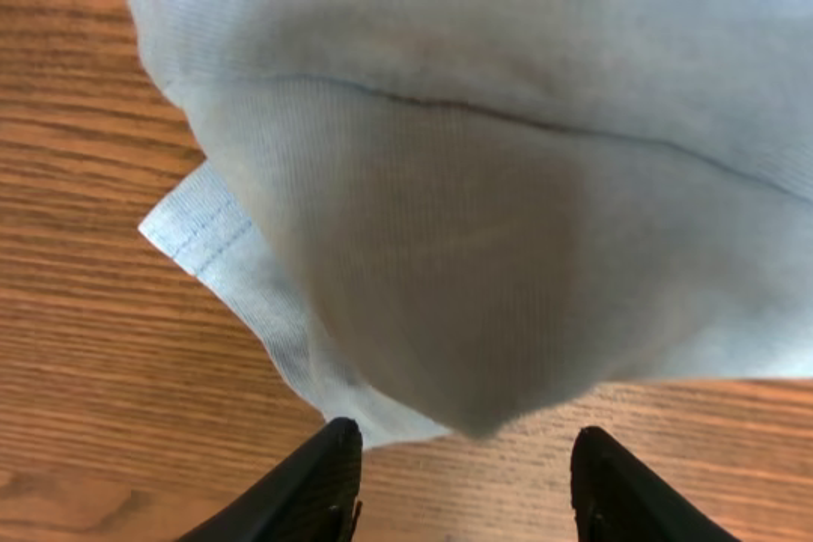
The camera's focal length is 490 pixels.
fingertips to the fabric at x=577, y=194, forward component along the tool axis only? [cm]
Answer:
About 2.0cm.
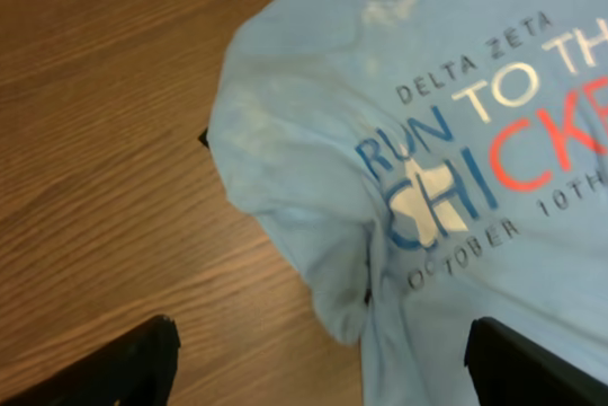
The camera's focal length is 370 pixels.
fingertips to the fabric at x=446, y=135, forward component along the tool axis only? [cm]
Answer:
About 22.4cm.
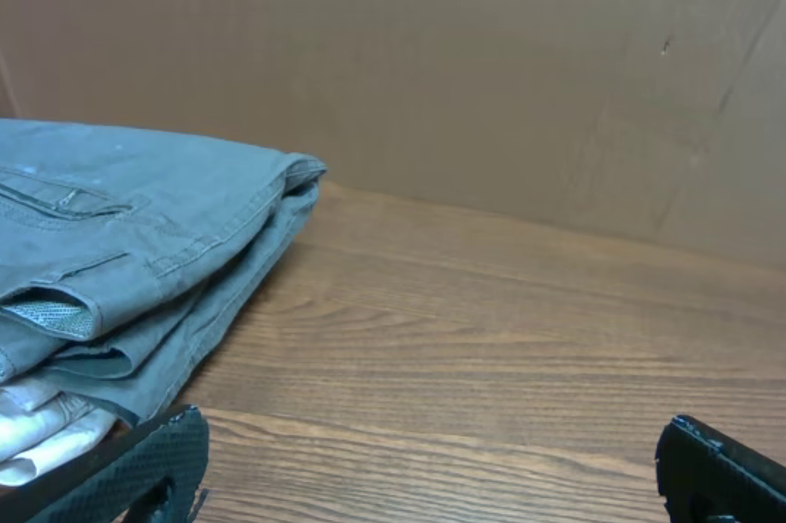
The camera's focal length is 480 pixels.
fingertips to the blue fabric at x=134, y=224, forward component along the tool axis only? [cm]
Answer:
About 18.9cm.
